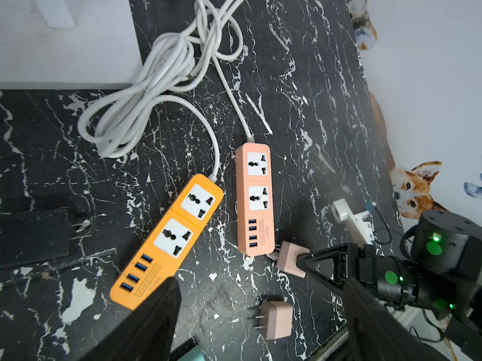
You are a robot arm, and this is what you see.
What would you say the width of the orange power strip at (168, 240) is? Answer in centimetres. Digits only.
4.8
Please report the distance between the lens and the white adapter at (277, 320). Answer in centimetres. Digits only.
29.8
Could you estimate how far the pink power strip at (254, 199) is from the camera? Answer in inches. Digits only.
11.9
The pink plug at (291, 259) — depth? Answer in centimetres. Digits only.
31.3
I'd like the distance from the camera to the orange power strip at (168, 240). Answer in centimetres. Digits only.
24.0
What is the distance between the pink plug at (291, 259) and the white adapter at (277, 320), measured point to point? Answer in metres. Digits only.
0.083
